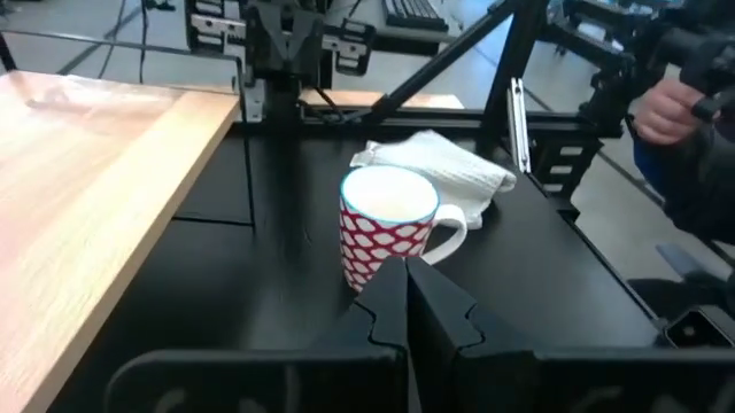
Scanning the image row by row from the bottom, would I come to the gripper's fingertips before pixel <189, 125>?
Yes.
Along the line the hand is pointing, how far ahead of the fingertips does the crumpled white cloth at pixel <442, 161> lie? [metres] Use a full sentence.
Measured along the approach axis, the fingertips are short of the crumpled white cloth at pixel <442, 161> by 0.382 metres.
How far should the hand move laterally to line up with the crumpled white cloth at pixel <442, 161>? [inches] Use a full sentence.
Lining my fingers up with the crumpled white cloth at pixel <442, 161> takes a sideways move of 3.3 inches to the right.
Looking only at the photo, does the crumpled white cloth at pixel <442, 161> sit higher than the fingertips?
Yes.
